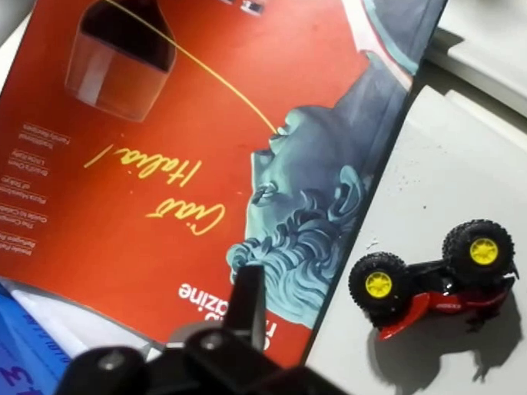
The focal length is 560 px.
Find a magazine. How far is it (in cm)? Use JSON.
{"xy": [202, 129], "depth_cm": 35.7}
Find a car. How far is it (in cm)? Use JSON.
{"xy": [438, 285], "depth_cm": 28.9}
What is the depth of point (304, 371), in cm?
9.8
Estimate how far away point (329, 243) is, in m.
0.331
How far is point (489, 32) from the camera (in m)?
0.393
